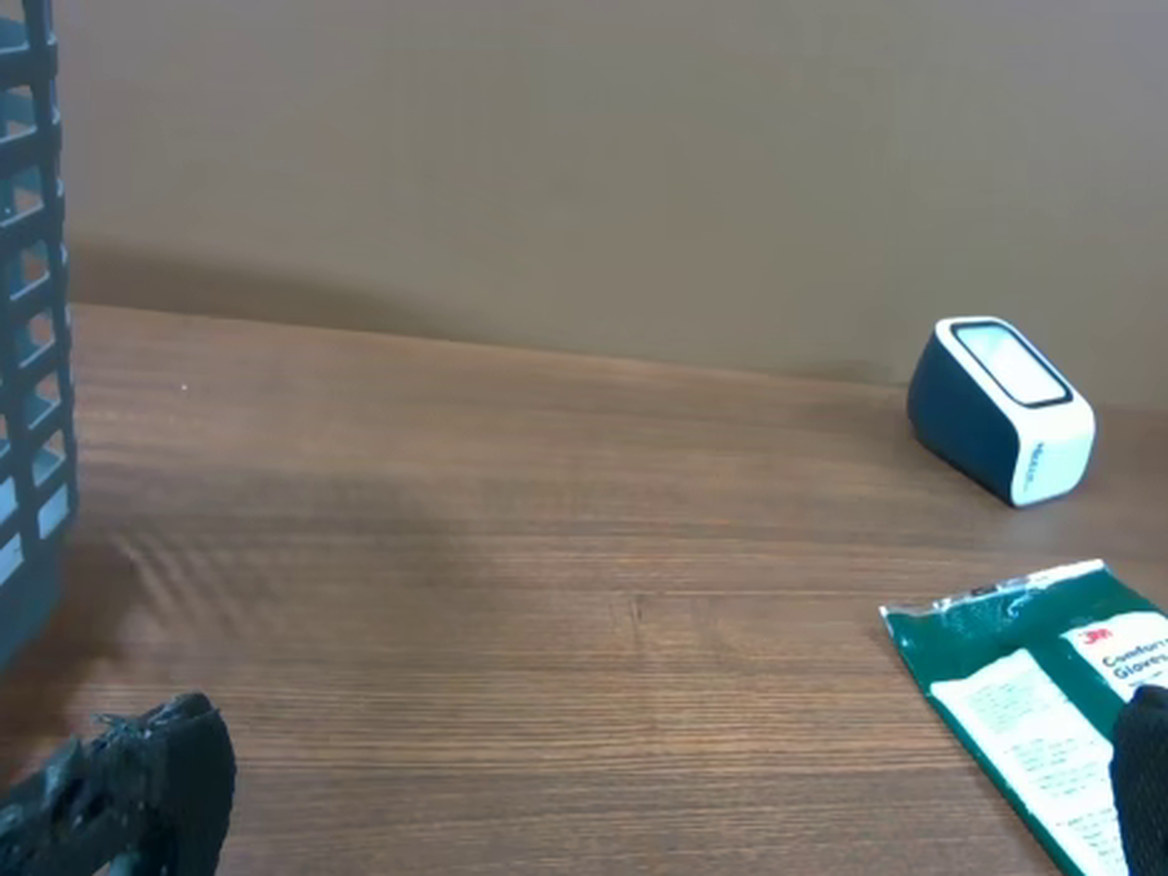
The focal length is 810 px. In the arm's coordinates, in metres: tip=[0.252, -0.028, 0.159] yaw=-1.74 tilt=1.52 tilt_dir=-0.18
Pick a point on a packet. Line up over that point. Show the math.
Packet: at (1034, 687)
Where the gripper would land: below the image
Gap right in the image ≈ 0.038 m
Gap up in the image ≈ 0.001 m
Image right, in the arm's axes = (cos(yaw), sin(yaw)) = (cos(-1.74), sin(-1.74)) = (-0.168, -0.986)
Image up, in the arm's axes = (-sin(yaw), cos(yaw)) = (0.986, -0.168)
Move = gap right * image right + gap up * image up = 0.038 * (-0.168, -0.986) + 0.001 * (0.986, -0.168) = (-0.005, -0.038) m
Goal = tip + move = (0.252, -0.028) + (-0.005, -0.038) = (0.247, -0.066) m
Distance to move = sqrt((-0.005)^2 + (-0.038)^2) = 0.038 m
Lined up before the move (within 0.02 m)? 0.038 >= 0.02, so no
